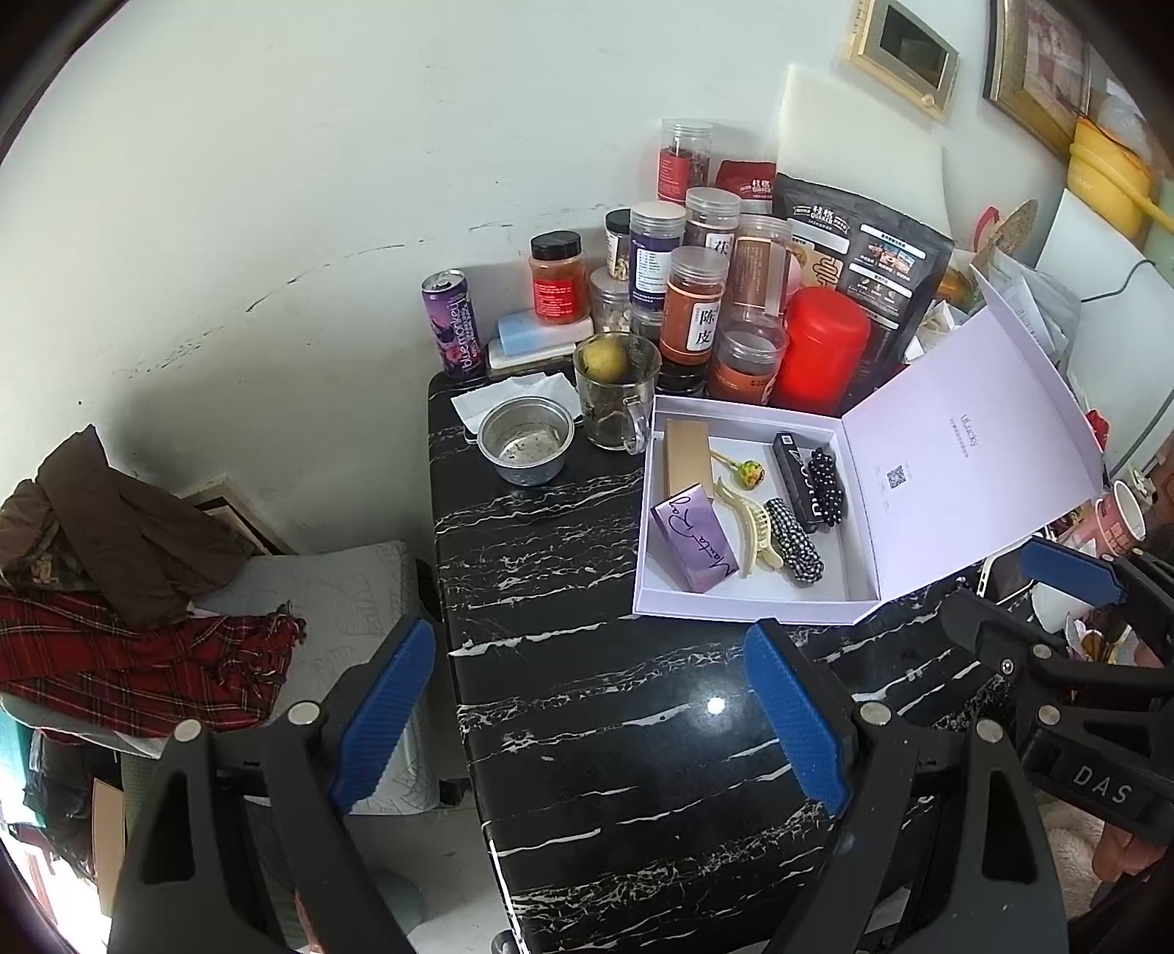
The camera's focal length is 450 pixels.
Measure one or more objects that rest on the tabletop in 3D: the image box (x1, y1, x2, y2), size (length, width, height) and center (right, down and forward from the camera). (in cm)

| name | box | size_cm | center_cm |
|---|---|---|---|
| glass mug | [575, 332, 661, 455] | [17.2, 8.7, 10.8] | [3.4, -9.8, 48.9] |

